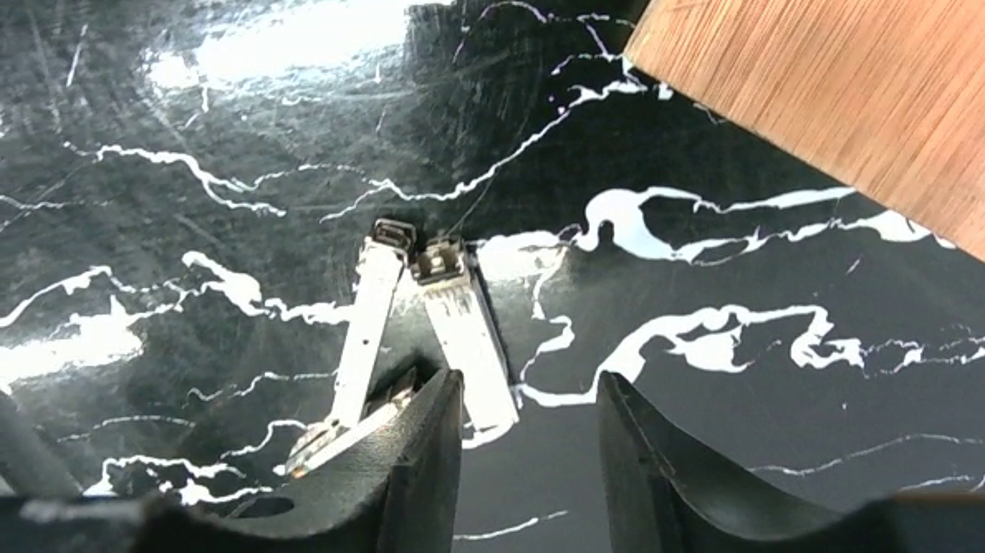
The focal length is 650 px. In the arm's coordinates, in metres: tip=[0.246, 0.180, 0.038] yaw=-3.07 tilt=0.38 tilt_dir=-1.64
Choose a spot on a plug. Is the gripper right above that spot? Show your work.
Plug: pixel (469, 343)
Going straight down, the gripper lands at: (523, 316)
Gap right in the image ≈ -0.014 m
Gap up in the image ≈ -0.003 m
Image right, in the arm's axes = (cos(yaw), sin(yaw)) = (cos(-3.07), sin(-3.07)) = (-0.997, -0.072)
Image up, in the arm's axes = (-sin(yaw), cos(yaw)) = (0.072, -0.997)
Move = gap right · image right + gap up · image up = -0.014 · (-0.997, -0.072) + (-0.003) · (0.072, -0.997) = (0.014, 0.004) m
Goal = tip + move = (0.246, 0.180) + (0.014, 0.004) = (0.260, 0.184) m
Distance to move = √(0.014² + 0.004²) = 0.015 m
Lined up (within 0.02 m)? 0.015 < 0.02, so yes
